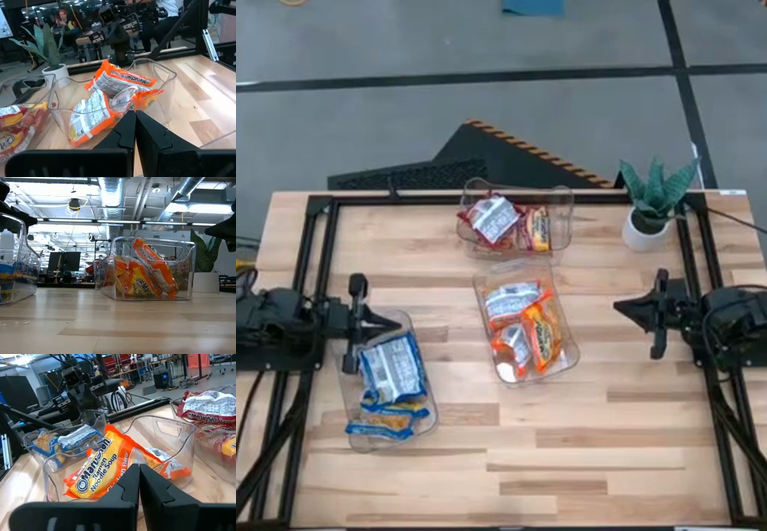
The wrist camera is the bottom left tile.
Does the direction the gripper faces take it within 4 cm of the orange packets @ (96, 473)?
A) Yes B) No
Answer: B
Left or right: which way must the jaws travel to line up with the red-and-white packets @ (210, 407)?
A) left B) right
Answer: B
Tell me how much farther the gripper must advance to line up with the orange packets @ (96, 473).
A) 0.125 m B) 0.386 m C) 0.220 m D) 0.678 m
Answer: A
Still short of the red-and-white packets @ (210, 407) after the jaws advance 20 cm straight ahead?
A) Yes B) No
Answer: A
